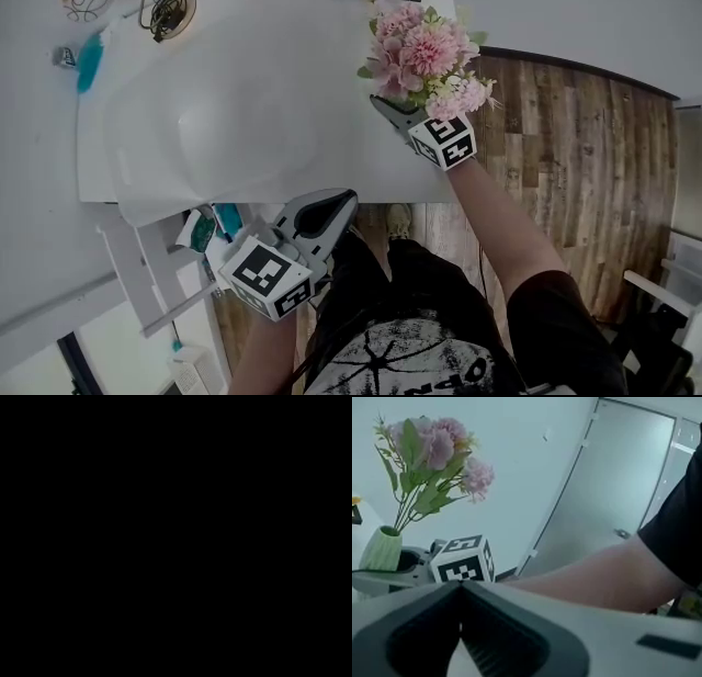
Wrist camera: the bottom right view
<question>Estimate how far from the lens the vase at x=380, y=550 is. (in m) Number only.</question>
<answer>0.230</answer>
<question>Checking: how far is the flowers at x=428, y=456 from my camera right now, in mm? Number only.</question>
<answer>180</answer>
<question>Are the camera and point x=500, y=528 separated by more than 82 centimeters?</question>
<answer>yes</answer>
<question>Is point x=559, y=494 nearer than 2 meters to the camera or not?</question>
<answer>no</answer>
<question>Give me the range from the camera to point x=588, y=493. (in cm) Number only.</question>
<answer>230.4</answer>
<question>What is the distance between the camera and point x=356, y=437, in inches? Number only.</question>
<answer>14.7</answer>
